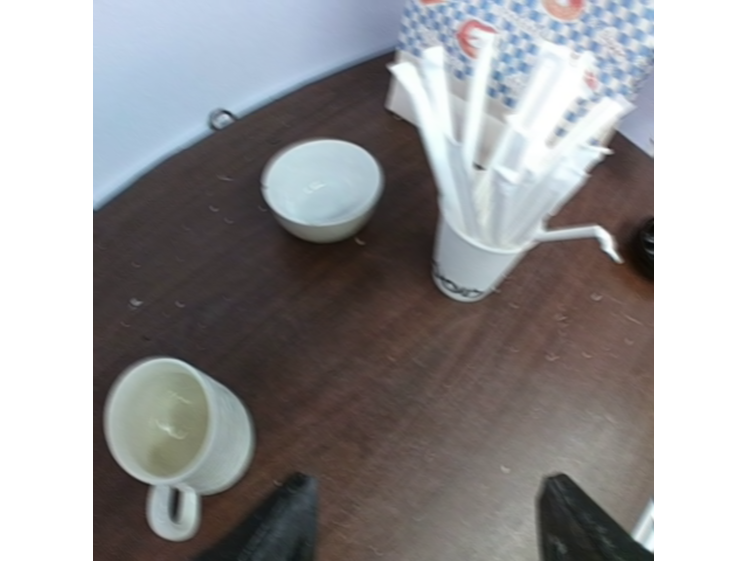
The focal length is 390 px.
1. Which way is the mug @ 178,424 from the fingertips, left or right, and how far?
left 0.217 metres
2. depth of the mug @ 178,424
0.283 metres
